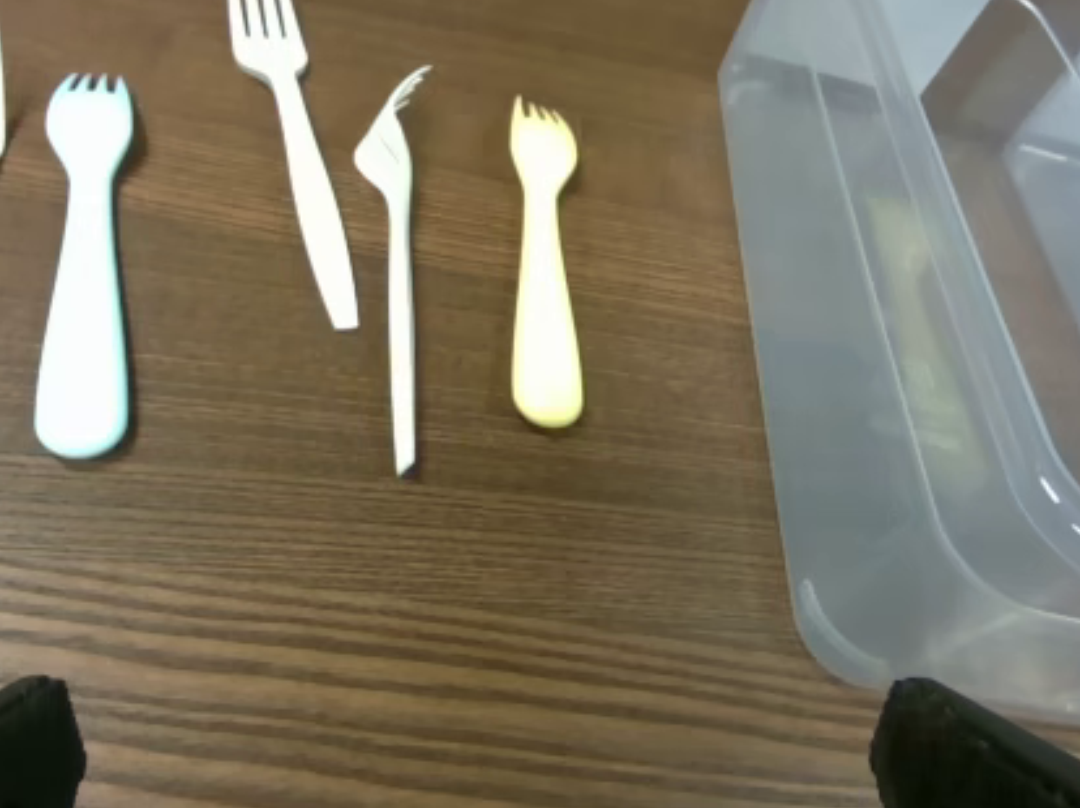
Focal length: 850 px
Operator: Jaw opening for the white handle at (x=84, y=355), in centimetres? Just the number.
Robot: 1.9
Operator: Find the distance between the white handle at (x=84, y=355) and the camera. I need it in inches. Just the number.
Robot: 8.9
